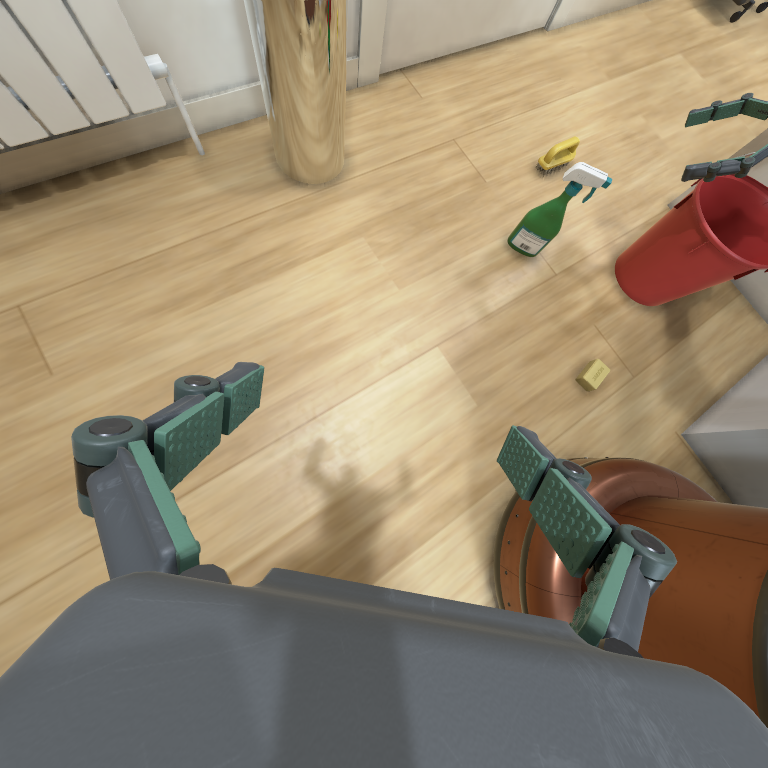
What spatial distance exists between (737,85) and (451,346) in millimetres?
1906

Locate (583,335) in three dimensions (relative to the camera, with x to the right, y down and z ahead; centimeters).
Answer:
(59.6, -14.5, 90.7)

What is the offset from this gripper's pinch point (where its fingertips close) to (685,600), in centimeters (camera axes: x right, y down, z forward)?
(38.8, 26.2, 22.3)

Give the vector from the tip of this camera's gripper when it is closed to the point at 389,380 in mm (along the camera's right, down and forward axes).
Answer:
(13, -27, 614)

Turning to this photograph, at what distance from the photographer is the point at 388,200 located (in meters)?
0.914

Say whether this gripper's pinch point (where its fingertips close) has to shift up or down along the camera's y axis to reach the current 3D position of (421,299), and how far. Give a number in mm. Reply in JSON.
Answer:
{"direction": "up", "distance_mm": 255}

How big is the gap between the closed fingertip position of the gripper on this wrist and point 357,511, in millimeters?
600

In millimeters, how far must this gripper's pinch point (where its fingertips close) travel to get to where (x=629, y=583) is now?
115

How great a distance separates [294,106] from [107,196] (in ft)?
1.769

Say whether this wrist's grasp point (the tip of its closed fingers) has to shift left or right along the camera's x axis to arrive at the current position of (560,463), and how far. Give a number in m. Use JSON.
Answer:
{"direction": "right", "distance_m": 0.078}

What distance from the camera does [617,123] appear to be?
3.799 feet

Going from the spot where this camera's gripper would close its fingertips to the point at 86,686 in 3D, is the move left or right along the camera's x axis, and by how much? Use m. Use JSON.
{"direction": "left", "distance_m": 0.029}

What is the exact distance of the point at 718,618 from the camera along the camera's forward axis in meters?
0.357

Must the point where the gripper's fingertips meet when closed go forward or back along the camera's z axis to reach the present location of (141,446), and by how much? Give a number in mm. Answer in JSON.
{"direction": "back", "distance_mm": 87}

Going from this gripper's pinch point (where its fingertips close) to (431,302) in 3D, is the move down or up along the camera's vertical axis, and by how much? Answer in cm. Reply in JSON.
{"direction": "up", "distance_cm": 24.7}

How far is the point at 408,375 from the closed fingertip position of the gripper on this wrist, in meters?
0.629

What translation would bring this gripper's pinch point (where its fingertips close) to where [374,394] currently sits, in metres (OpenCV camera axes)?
(-0.026, 0.009, 0.599)

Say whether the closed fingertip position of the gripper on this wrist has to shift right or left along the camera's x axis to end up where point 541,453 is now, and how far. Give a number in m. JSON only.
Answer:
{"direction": "right", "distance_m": 0.073}

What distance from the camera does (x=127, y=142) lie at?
793mm

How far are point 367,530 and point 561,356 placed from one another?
0.713 m
